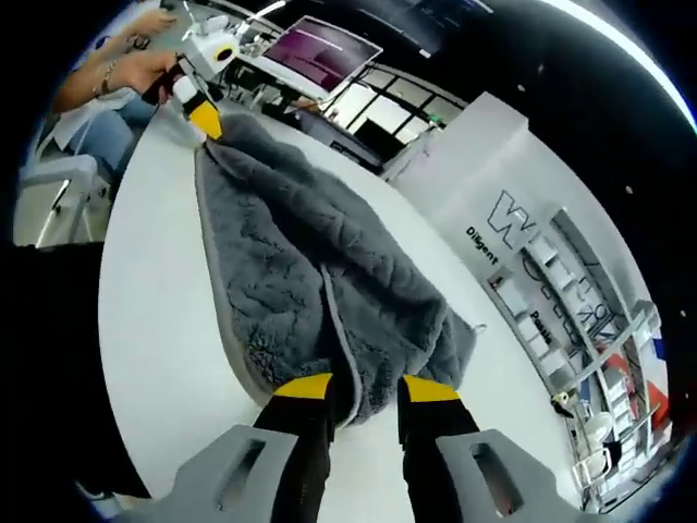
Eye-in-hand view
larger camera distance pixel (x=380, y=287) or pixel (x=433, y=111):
Pixel (x=433, y=111).
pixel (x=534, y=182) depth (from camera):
2043 millimeters.
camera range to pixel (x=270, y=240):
159 millimeters.
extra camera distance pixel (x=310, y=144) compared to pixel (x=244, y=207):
408 millimeters.
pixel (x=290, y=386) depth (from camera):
86 millimeters.
